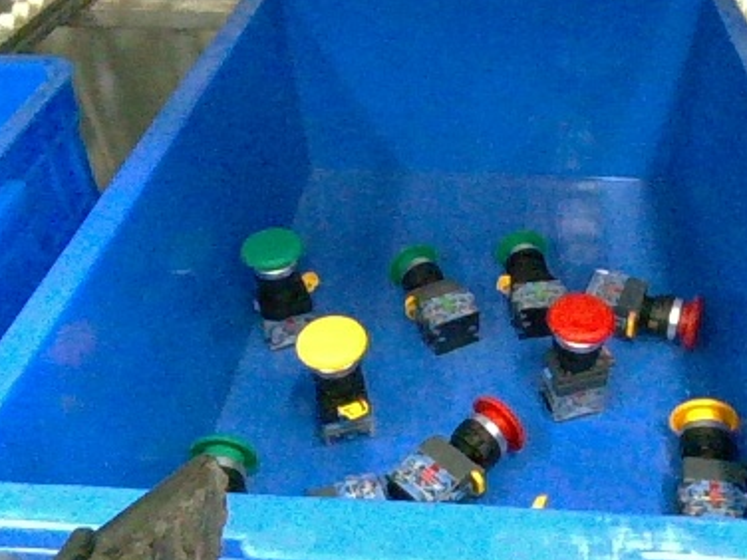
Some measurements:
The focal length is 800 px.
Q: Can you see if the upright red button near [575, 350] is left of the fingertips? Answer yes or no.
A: No.
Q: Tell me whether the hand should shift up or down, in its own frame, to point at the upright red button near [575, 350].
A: Down.
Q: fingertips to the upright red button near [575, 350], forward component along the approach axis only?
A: 32.0 cm.
